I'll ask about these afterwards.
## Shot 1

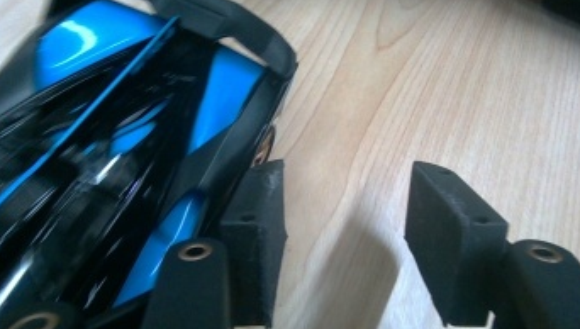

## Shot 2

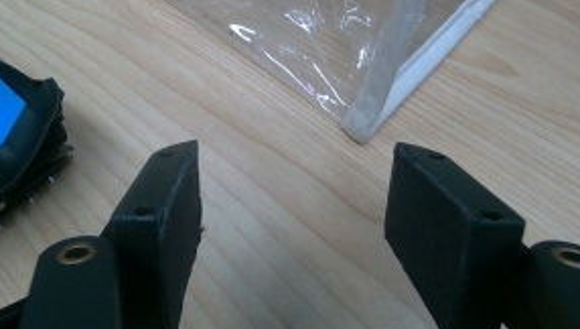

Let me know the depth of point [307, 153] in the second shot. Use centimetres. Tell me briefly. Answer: About 15.0 cm from the camera.
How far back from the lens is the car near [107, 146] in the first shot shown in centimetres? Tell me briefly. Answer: It's about 9.0 cm away.
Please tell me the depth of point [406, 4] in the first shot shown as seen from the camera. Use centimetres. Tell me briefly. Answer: It's roughly 17.1 cm from the lens.
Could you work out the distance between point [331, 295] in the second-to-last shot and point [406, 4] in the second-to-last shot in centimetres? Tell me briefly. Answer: approx 13.7 cm
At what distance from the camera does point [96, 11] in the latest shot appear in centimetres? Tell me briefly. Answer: That's 17.8 cm.
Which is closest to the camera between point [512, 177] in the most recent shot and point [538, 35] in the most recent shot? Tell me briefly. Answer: Point [512, 177] in the most recent shot is closer.
